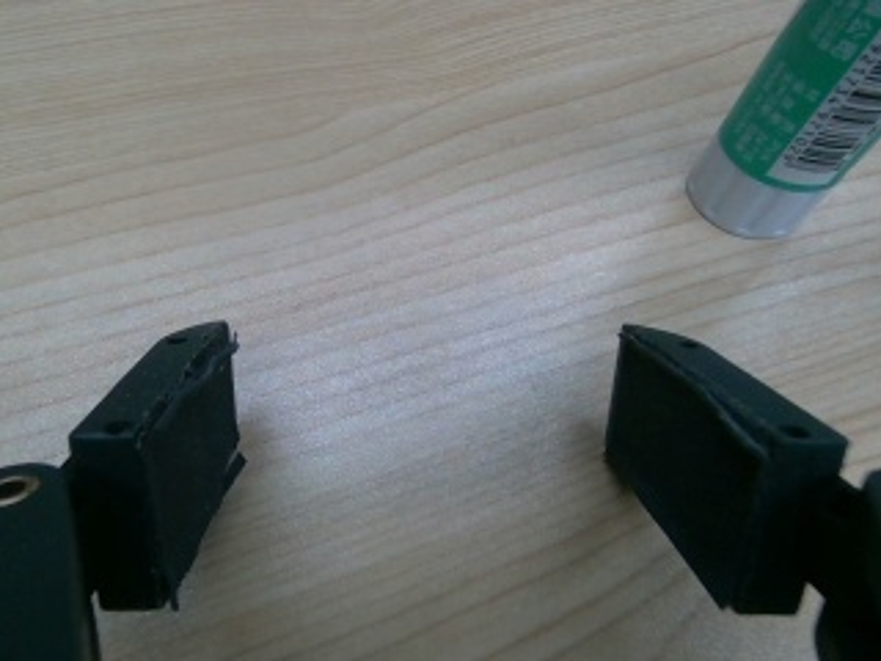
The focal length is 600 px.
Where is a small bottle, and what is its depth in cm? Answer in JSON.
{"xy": [852, 64], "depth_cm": 9.6}
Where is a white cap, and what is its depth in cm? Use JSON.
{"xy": [755, 210], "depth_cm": 12.3}
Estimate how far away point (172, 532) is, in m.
0.07
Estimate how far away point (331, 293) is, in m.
0.12
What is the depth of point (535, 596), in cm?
9.4
